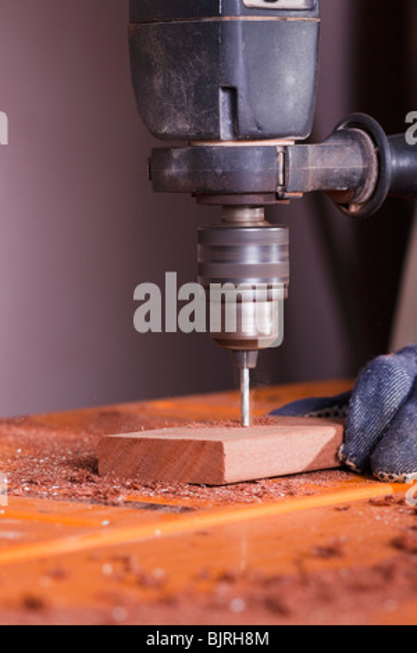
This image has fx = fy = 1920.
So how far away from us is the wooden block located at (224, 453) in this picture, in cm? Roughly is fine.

88 centimetres

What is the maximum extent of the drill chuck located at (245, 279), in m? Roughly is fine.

0.07 metres

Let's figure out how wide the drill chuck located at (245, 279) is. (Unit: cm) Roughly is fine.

4 centimetres

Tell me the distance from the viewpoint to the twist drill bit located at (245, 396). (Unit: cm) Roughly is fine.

93 centimetres

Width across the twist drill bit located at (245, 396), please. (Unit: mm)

4 millimetres

